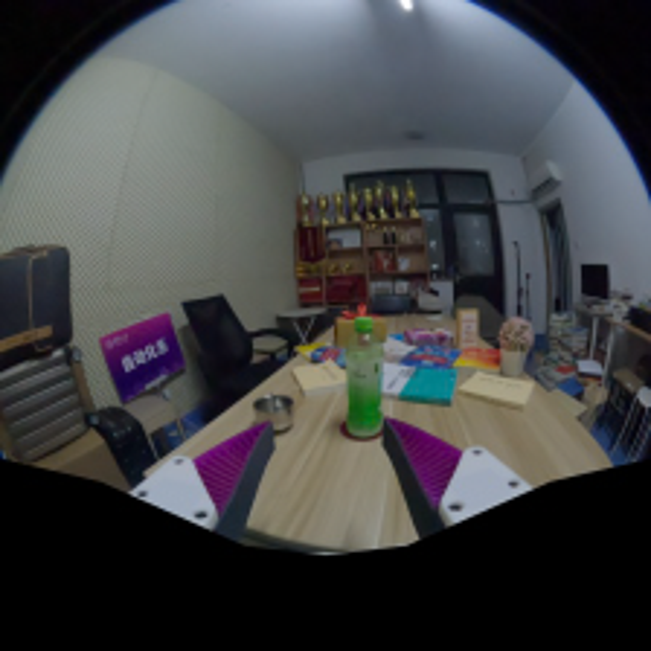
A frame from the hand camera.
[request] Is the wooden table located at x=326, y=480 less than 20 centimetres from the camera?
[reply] No
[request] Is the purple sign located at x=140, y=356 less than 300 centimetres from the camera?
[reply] Yes
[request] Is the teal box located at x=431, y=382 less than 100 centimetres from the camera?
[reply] Yes
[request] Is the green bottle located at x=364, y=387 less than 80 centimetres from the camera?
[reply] Yes
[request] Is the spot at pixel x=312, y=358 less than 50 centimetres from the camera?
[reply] No
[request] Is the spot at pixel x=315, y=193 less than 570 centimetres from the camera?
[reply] Yes
